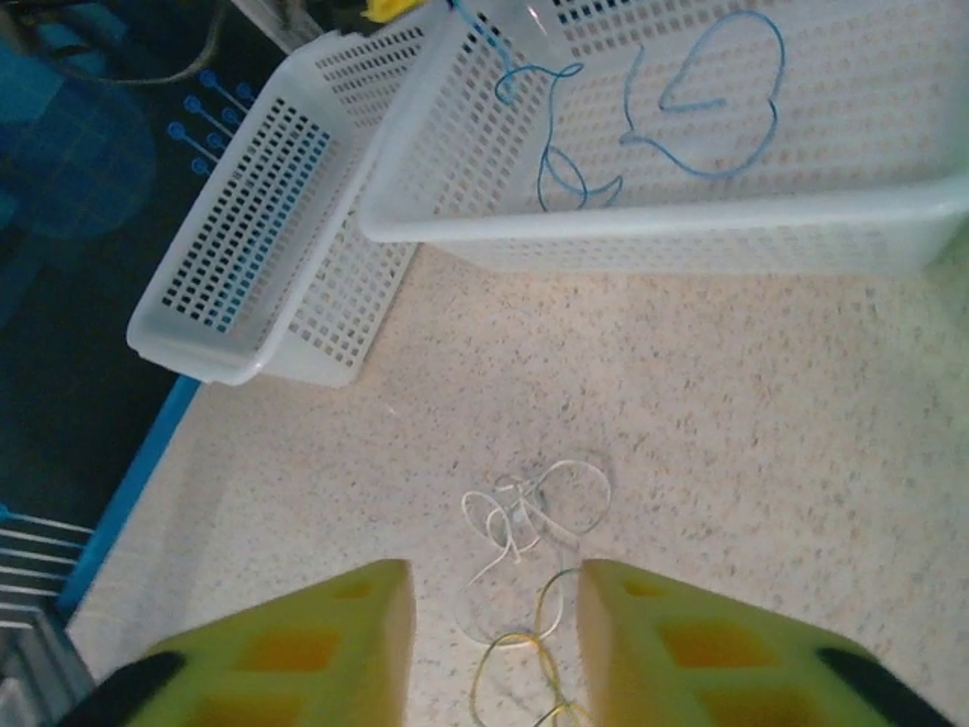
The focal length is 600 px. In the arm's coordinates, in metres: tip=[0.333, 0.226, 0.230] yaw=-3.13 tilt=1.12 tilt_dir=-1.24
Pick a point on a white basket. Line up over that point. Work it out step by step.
White basket: pixel (897, 155)
Going straight down, the gripper lands at: (780, 682)
Gap right in the image ≈ 0.121 m
Gap up in the image ≈ 0.236 m
Image right, in the arm's axes = (cos(yaw), sin(yaw)) = (cos(-3.13), sin(-3.13)) = (-1.000, -0.012)
Image up, in the arm's axes = (-sin(yaw), cos(yaw)) = (0.012, -1.000)
Move = gap right × image right + gap up × image up = 0.121 × (-1.000, -0.012) + 0.236 × (0.012, -1.000) = (-0.118, -0.237) m
New position = tip + move = (0.333, 0.226) + (-0.118, -0.237) = (0.215, -0.011) m
Length of the move = √((-0.118)² + (-0.237)²) = 0.265 m
Lined up before the move (within 0.02 m)? 0.265 ≥ 0.02, so no
